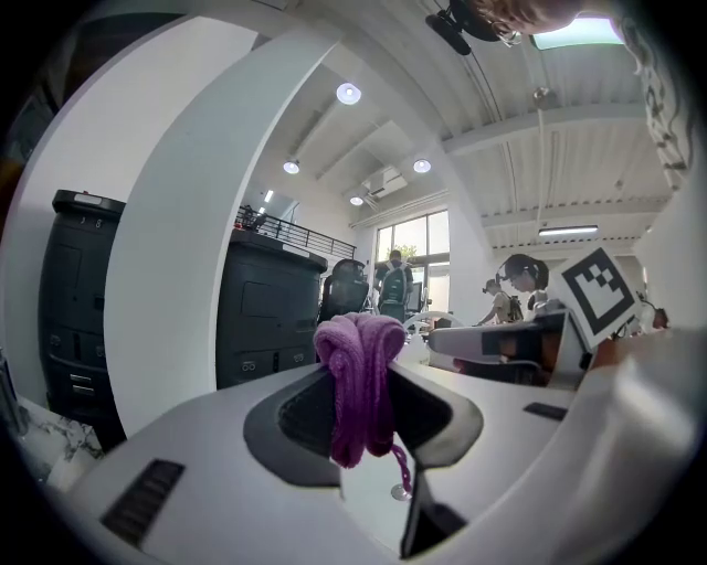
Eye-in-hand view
Tell me if the spot at (320, 179) is nearer to the camera than 9 ft. Answer: nope
Check which of the spot at (270, 233) and the spot at (273, 309) is farther from the camera. Answer: spot at (270, 233)
Estimate the distance between the camera and the spot at (420, 245). Measure in feet. Round it. Just the number. Answer: 18
Can you see whether the spot at (214, 290) or the spot at (432, 201) is farther from the camera? Answer: spot at (432, 201)
